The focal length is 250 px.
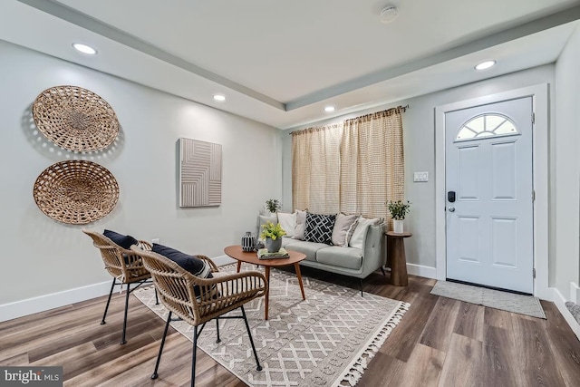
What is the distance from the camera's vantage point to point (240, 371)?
1.57 meters

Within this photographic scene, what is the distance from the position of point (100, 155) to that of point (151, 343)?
6.74 ft

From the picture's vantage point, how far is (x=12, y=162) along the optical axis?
2.26 m

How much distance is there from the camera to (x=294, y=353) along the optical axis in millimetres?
1739

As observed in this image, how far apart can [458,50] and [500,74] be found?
801 millimetres

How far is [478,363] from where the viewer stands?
1.65 meters

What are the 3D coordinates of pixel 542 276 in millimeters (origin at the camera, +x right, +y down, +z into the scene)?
(2616, 864, 2561)

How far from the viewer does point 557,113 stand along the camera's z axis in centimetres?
244

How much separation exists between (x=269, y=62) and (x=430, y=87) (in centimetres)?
204

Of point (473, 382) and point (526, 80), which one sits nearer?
point (473, 382)

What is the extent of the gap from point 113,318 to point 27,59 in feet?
8.39

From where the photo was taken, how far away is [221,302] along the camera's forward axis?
56.8 inches

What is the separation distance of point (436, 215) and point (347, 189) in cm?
128

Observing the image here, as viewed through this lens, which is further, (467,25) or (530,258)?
(530,258)

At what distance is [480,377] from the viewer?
152cm

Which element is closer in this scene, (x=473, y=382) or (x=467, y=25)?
(x=473, y=382)

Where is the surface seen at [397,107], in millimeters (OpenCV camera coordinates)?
(1514, -1214, 3482)

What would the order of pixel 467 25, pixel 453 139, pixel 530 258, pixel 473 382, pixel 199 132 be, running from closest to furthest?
pixel 473 382, pixel 467 25, pixel 530 258, pixel 453 139, pixel 199 132

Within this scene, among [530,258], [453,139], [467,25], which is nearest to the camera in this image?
[467,25]

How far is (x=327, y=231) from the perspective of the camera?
11.3 feet

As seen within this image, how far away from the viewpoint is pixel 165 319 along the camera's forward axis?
2.23 meters

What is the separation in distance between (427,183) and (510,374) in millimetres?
2189

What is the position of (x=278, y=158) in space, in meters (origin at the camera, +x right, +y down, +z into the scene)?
(-0.23, -0.71, 4.93)
